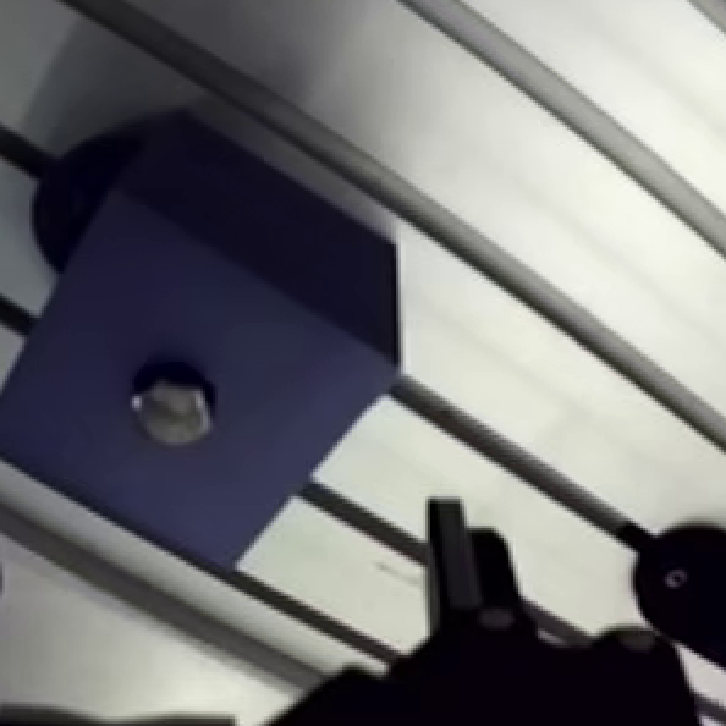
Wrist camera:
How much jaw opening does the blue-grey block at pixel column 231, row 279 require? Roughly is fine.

7 centimetres

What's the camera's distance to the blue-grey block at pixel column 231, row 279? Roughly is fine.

20 centimetres

